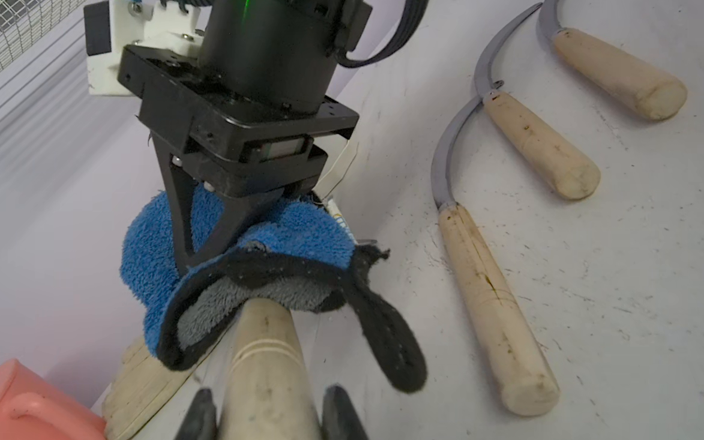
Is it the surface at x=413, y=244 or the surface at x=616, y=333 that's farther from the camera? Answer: surface at x=413, y=244
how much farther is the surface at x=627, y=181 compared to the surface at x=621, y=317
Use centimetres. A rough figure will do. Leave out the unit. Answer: 4
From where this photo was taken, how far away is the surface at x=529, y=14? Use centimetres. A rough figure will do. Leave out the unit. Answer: 45
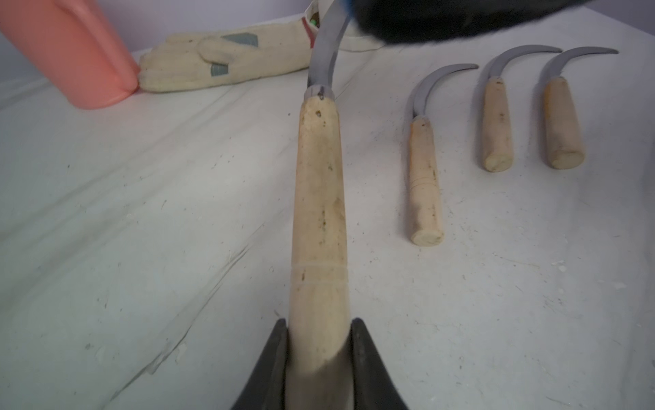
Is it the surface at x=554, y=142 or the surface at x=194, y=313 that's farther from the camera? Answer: surface at x=554, y=142
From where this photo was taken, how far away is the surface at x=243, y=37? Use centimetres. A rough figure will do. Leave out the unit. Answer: 36
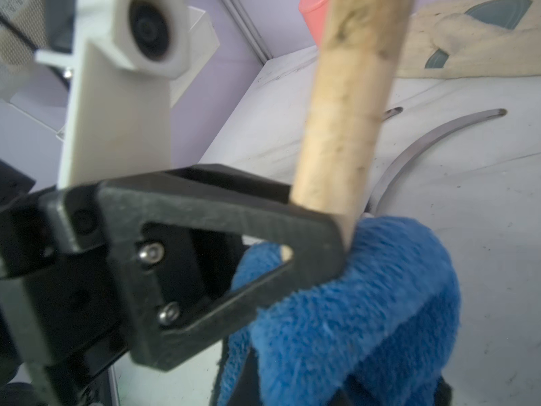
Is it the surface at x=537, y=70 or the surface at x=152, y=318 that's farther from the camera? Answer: surface at x=537, y=70
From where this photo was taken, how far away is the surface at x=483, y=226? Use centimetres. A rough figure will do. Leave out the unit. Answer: 17
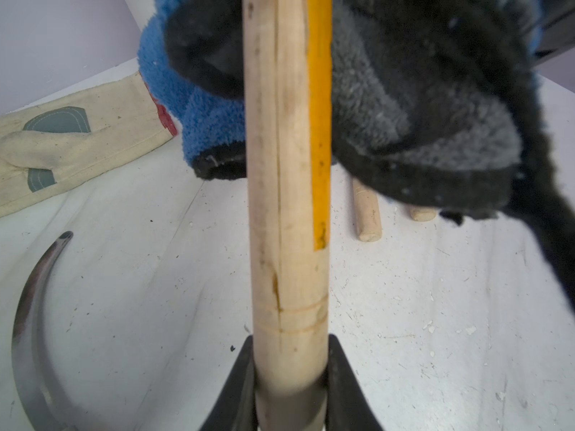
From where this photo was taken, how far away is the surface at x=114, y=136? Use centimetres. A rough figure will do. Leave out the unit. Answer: 28
